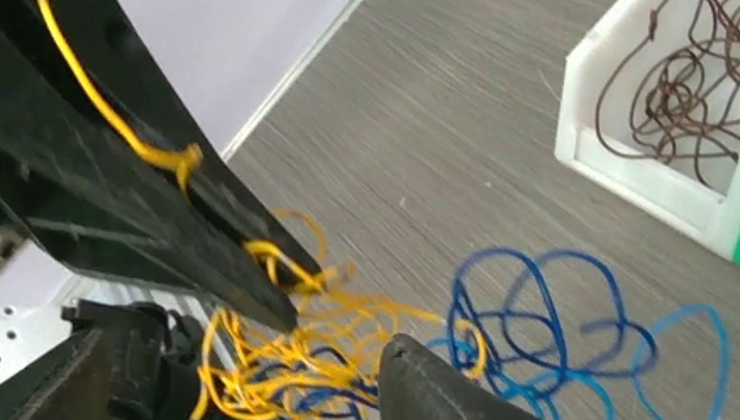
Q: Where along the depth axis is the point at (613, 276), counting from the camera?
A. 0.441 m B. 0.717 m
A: A
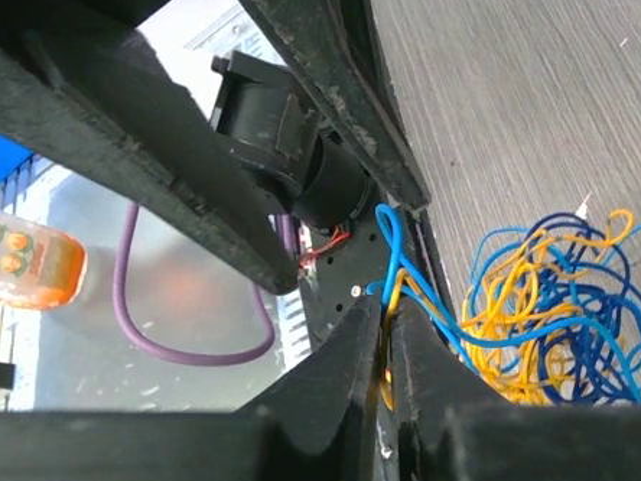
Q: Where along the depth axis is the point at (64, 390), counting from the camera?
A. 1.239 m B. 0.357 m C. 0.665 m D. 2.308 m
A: C
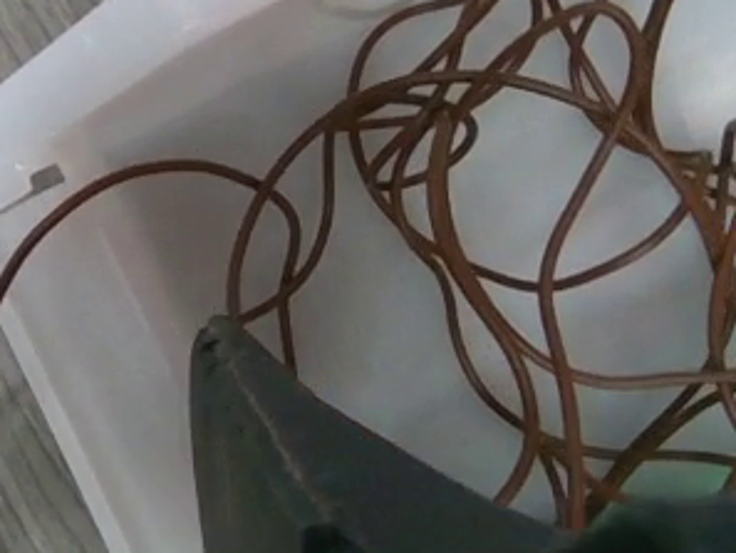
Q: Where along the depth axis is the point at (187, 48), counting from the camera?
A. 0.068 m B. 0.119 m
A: B
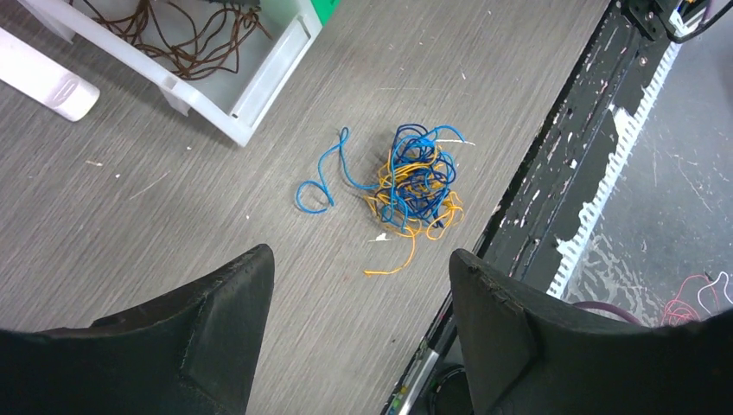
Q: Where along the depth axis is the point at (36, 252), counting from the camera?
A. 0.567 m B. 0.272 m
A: B
